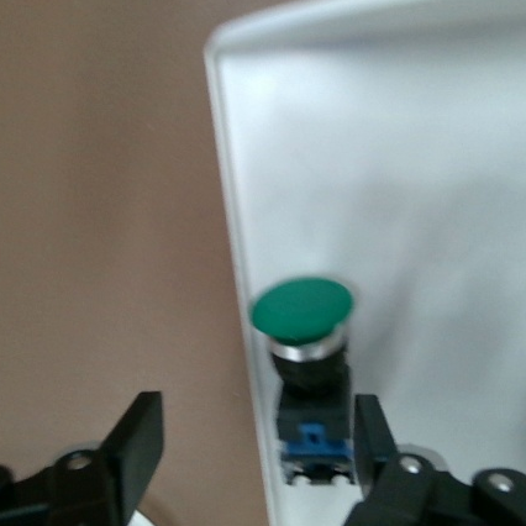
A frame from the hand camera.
the green cap - width: 4.4 cm
the green cap depth estimate: 21.8 cm
